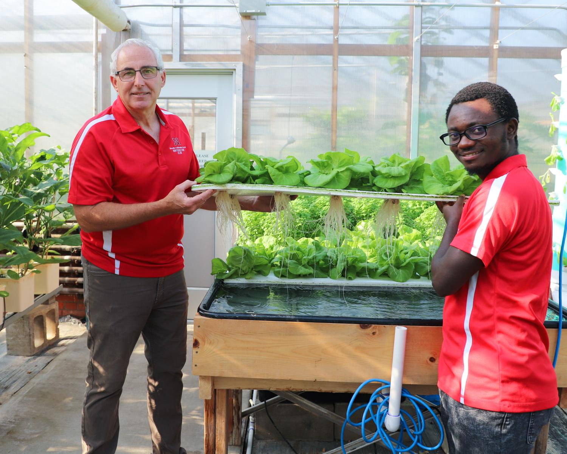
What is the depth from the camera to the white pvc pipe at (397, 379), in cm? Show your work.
Opposite edges: (399, 326), (391, 432)
Real size parallel to the image plane: about 35.6 cm
Apparent size = sqrt((399 - 391)^2 + (432 - 326)^2) = 106 px
Focal length: about 480 px
Depth = focal length * real size / apparent size = 480 * 35.6 / 106 = 161.2 cm
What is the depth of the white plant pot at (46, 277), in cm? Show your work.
Opposite edges: (46, 263), (46, 293)
Real size parallel to the image plane: about 22.4 cm
Apparent size = 293 - 263 = 30 px
Depth = focal length * real size / apparent size = 480 * 22.4 / 30 = 358.4 cm
